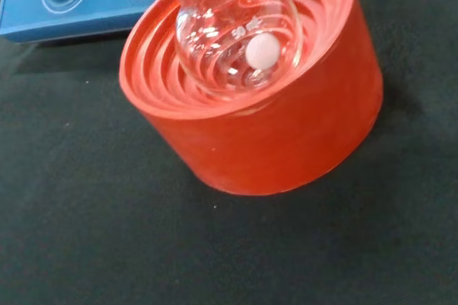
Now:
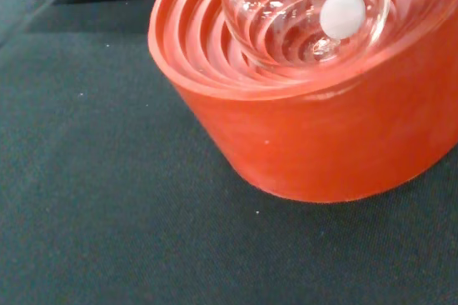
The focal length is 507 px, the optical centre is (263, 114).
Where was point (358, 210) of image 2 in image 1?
[290, 198]
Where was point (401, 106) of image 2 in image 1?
[309, 115]
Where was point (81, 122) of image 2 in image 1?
[68, 148]
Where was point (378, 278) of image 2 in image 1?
[304, 246]
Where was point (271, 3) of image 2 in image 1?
[211, 46]
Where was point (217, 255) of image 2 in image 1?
[184, 242]
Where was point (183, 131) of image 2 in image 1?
[154, 148]
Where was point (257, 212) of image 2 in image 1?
[215, 207]
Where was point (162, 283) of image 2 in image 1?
[142, 268]
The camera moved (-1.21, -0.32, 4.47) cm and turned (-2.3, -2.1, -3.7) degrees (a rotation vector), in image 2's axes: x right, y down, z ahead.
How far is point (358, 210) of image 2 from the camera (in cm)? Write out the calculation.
Same point in image 1: (290, 198)
Lens distortion: small
Corrected for the turn = (290, 198) rotated by (2.3, 2.1, 3.7) degrees = (304, 180)
Parallax in x = 304 − 358 = -54 px
Pixels from centre = 304 − 263 = 41 px
Depth = (focal length × move right − pixels from centre × move ahead) ÷ parallax = (507 × (-1.21) − 41 × 4.47) ÷ (-54) = (-613.47 − 183.27) ÷ (-54) = -796.74 ÷ (-54) = 14.8 cm
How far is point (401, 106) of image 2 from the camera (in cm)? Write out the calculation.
Same point in image 1: (309, 115)
Lens distortion: small
Corrected for the turn = (309, 115) rotated by (2.3, 2.1, 3.7) degrees = (328, 98)
Parallax in x = 328 − 401 = -73 px
Pixels from centre = 328 − 263 = 65 px
Depth = (focal length × move right − pixels from centre × move ahead) ÷ parallax = (507 × (-1.21) − 65 × 4.47) ÷ (-73) = (-613.47 − 290.55) ÷ (-73) = -904.02 ÷ (-73) = 12.4 cm
